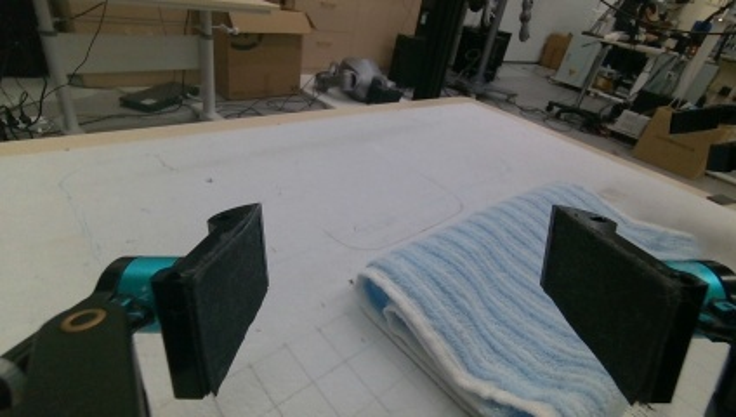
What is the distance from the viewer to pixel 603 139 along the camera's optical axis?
112.90 inches

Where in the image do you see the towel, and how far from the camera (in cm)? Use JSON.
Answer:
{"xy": [486, 296], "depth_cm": 22.8}

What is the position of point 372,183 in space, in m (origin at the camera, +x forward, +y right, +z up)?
(0.355, 0.004, 0.024)

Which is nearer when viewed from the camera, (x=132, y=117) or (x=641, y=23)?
(x=132, y=117)

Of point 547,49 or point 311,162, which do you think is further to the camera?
point 547,49

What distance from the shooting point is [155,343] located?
17.9cm

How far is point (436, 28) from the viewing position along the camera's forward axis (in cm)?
159.9

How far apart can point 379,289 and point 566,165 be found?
1.274ft

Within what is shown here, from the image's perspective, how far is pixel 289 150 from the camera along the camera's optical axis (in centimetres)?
38.5

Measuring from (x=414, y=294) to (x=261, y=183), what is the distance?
0.174m

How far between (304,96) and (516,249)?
2482mm

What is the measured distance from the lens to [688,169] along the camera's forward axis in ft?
7.940

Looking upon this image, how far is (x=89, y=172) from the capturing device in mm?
289

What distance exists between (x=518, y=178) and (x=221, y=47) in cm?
226.9

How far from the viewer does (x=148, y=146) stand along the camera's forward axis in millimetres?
340

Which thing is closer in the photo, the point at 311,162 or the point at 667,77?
the point at 311,162

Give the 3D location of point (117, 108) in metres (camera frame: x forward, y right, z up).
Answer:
(1.925, -1.293, 0.515)

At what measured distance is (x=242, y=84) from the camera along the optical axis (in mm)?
2338
